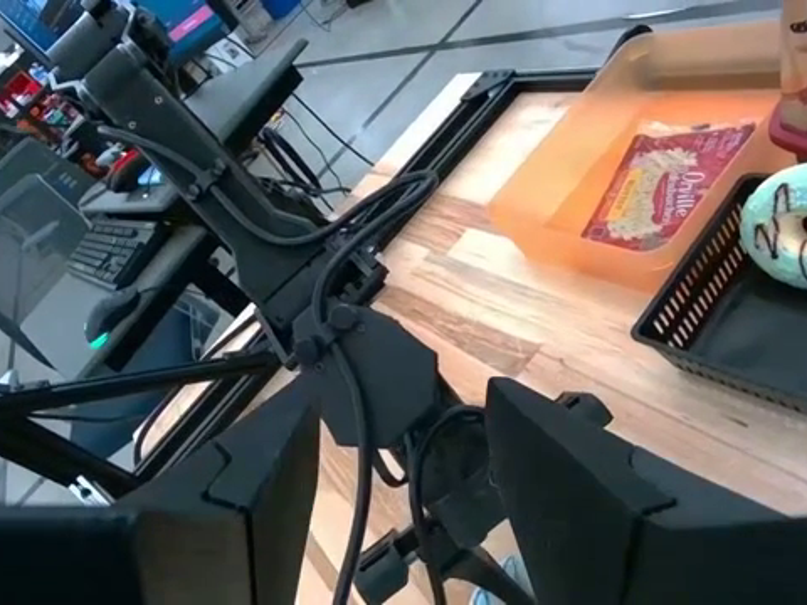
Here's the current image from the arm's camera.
Operator: How far must the arm move sideways so the gripper is aligned with the black basket at (765, 336)?
Robot: Seen from the wrist camera, the black basket at (765, 336) is offset from the fingertips by 27.0 cm to the right.
Operator: 47 cm forward along the gripper axis — would that still leave it short of the black basket at (765, 336)?
Robot: nope
